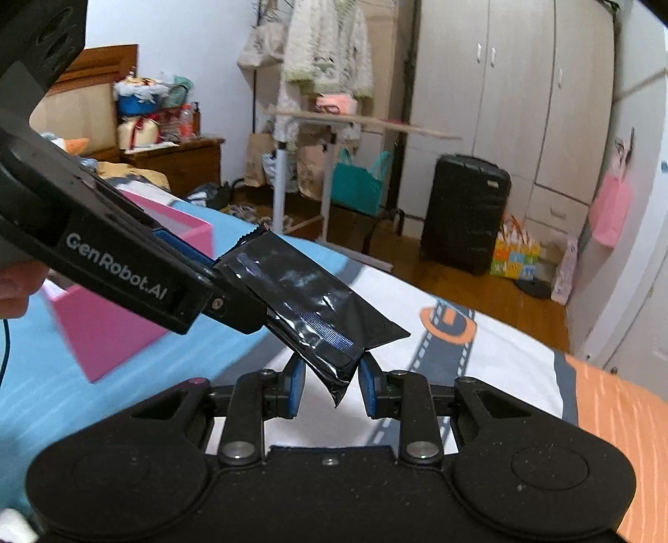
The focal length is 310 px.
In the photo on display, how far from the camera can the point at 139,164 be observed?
1010 millimetres

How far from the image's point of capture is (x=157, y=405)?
2.90 inches

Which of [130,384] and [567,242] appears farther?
[567,242]

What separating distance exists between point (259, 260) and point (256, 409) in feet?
0.24

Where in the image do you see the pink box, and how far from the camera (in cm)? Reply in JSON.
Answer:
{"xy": [112, 334], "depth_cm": 26.2}

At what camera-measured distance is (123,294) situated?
0.08 m

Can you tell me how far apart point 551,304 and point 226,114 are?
2101 mm

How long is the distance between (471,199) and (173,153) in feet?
4.32

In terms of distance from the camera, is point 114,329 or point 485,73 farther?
point 485,73

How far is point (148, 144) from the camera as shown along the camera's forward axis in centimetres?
110.6

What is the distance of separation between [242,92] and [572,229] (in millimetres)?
2067

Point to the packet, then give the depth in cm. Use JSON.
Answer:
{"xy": [309, 309], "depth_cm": 12.8}

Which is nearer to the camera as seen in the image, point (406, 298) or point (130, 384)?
point (130, 384)

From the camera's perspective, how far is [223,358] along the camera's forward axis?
31.0 cm

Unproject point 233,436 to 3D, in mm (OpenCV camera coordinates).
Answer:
(-22, 33, 63)

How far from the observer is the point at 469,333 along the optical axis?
0.38 meters

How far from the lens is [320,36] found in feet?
3.61

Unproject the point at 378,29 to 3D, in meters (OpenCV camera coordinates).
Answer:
(0.270, -1.442, 1.264)

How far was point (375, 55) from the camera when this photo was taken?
1.36m
